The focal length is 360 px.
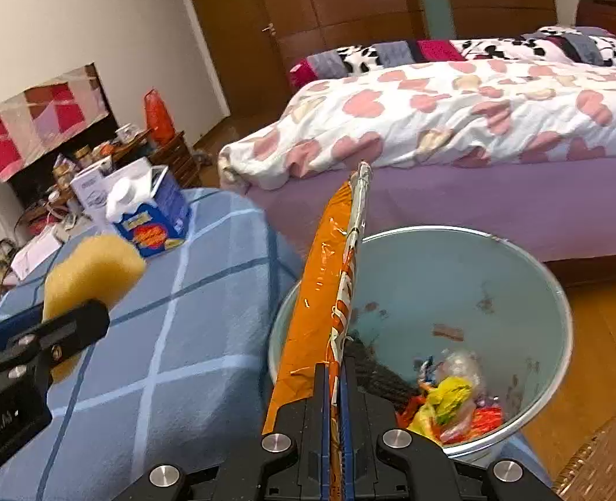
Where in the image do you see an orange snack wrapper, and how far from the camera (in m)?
(327,308), 0.126 m

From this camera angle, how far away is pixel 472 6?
8.106 feet

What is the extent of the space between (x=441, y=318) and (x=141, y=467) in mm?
321

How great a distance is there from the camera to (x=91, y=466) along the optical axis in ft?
0.613

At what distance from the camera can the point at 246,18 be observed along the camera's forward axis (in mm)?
3271

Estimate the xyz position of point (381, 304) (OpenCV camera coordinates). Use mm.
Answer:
(76, 56, 366)

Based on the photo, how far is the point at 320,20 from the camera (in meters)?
2.782

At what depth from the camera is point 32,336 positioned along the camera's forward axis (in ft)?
0.328

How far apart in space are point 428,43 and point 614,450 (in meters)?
1.720

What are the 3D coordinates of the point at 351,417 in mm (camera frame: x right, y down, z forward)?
(11, 42, 83)

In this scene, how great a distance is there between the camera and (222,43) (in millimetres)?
3497

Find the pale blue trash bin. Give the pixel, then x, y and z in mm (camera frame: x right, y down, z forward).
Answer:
[513,273], at (176, 17, 272)

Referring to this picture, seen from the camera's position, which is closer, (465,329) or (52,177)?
(465,329)

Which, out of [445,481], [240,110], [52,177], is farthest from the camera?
[240,110]

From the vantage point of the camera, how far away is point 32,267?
43.88 inches

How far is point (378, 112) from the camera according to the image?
75.8cm

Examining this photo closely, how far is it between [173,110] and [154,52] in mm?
608

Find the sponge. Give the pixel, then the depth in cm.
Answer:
(92, 273), 13.9 cm

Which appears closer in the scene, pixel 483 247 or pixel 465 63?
pixel 483 247

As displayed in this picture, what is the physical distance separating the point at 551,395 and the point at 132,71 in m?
3.137
